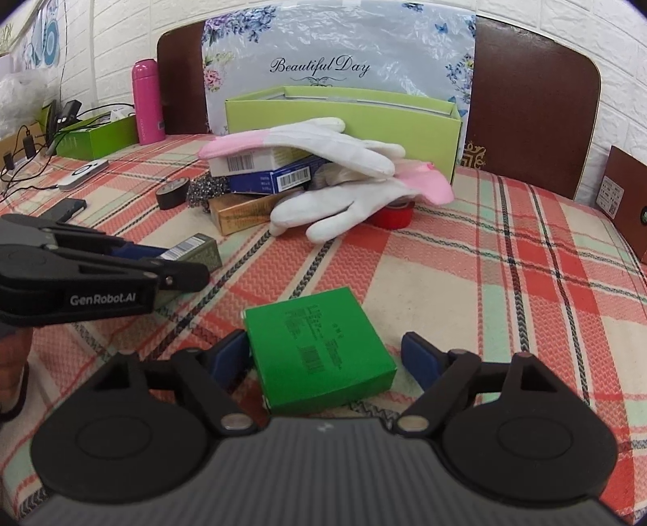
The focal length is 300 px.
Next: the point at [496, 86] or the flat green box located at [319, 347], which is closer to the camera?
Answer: Closer: the flat green box located at [319, 347]
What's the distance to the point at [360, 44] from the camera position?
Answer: It's about 0.360 m away.
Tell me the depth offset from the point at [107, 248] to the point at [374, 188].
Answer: About 0.062 m further away.
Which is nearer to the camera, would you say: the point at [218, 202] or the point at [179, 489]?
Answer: Pretty sure it's the point at [179, 489].
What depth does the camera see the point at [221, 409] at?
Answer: The camera is 0.060 m from the point at [221, 409].
